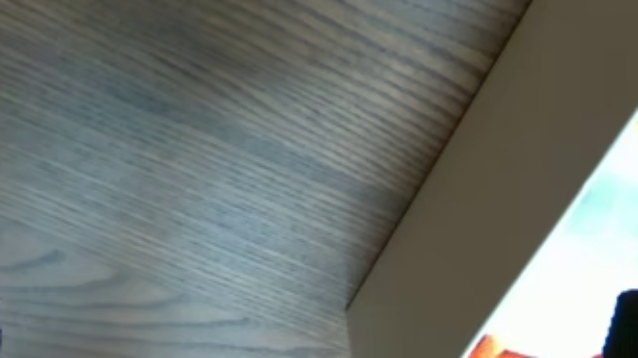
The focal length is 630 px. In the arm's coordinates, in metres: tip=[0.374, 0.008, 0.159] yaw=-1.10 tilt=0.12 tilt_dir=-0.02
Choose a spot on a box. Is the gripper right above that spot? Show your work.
Box: pixel (602, 37)
Where the gripper would land: (282, 31)
Gap right in the picture: about 0.099 m
Gap up in the picture: about 0.014 m
Picture right, in the arm's axes = (cos(yaw), sin(yaw)) = (cos(-1.10), sin(-1.10)) = (0.454, -0.891)
Picture up, in the arm's axes = (-sin(yaw), cos(yaw)) = (0.891, 0.454)
Move = gap right * picture right + gap up * picture up = 0.099 * (0.454, -0.891) + 0.014 * (0.891, 0.454) = (0.057, -0.082) m
New position = tip + move = (0.374, 0.008) + (0.057, -0.082) = (0.431, -0.074) m
Length of the move = sqrt(0.057^2 + (-0.082)^2) = 0.100 m
Lined up (within 0.02 m)? 0.100 >= 0.02, so no
